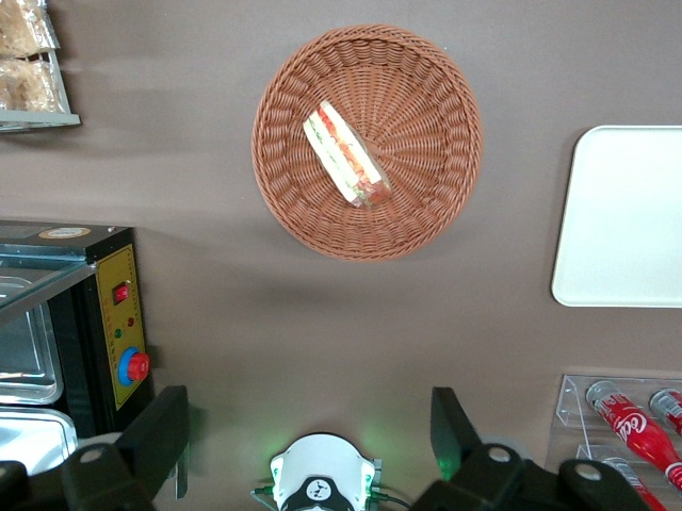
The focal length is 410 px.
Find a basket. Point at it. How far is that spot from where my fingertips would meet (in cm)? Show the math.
Where the fingertips would meet: pixel (313, 393), depth ≈ 16.3 cm
Basket: pixel (389, 82), depth ≈ 54.0 cm
Ahead = object depth − fingertip depth = 54.0 − 16.3 = 37.7 cm
Right of the fingertips ≈ 7.2 cm
Down from the fingertips ≈ -28.7 cm
Straight-line distance = √(ahead² + right² + down²) = √(37.7² + 7.2² + (-28.7)²) = 47.9 cm
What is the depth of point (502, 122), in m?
0.562
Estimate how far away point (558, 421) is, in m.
0.703
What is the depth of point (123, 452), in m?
0.112
